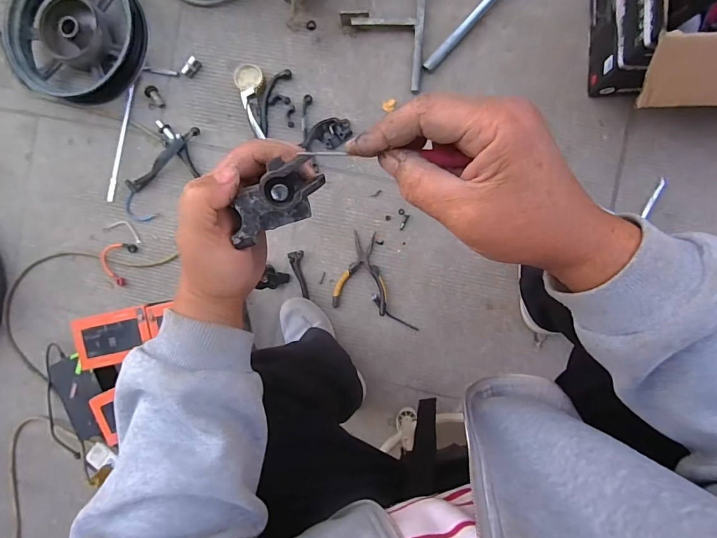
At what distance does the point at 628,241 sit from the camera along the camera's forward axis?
0.195 meters

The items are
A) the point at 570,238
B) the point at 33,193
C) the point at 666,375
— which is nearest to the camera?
the point at 570,238

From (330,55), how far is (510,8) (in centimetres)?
34.9

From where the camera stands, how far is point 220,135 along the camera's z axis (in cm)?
79.2

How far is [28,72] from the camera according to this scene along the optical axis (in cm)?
79.2

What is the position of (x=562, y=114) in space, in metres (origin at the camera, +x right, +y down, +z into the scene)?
(0.378, -0.287, 0.718)

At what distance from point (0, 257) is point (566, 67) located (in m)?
1.201

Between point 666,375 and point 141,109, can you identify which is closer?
point 666,375

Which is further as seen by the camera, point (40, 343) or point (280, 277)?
point (40, 343)

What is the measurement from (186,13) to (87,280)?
0.584 meters

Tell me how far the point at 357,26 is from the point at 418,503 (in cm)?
79.1

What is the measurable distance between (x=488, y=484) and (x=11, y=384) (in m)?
1.053

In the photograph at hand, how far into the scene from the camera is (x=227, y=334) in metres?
0.279

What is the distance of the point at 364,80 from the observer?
0.762 meters

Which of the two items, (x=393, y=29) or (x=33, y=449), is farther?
(x=33, y=449)

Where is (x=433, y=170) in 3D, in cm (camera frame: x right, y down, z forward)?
(3.8, -5.0, 19.6)

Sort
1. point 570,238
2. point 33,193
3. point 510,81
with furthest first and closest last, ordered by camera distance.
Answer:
1. point 33,193
2. point 510,81
3. point 570,238

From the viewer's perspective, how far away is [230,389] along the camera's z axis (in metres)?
0.271

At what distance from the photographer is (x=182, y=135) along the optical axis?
0.784 m

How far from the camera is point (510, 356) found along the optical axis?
29.35 inches

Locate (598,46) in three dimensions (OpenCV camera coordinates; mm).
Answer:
(420, -387, 676)

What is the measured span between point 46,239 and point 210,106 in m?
0.438

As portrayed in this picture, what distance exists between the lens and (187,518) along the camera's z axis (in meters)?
0.259
